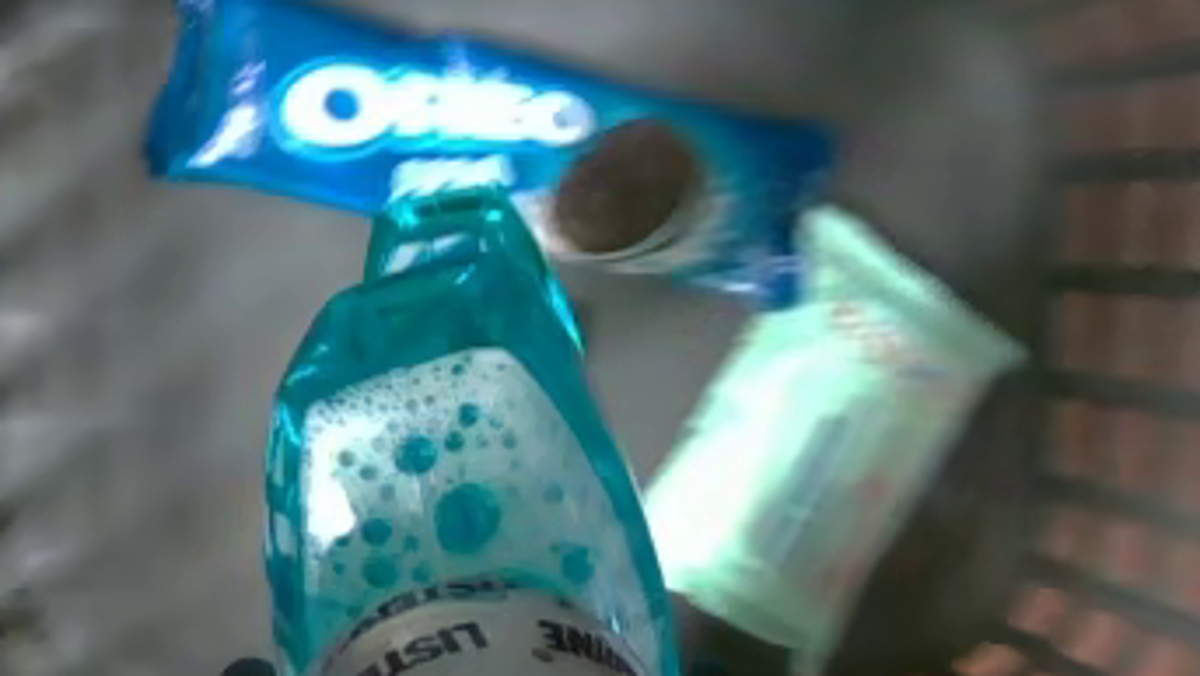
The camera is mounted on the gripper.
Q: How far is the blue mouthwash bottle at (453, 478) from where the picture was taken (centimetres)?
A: 10.1 cm, roughly.
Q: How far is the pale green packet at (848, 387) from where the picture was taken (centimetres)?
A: 35.5 cm, roughly.
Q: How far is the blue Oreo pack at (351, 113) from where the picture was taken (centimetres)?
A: 31.5 cm, roughly.
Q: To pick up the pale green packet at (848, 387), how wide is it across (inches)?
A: Somewhere near 2.9 in.
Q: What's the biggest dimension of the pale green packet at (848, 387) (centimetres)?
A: About 12.9 cm, I think.
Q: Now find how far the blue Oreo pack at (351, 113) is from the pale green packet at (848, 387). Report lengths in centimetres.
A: roughly 17.5 cm
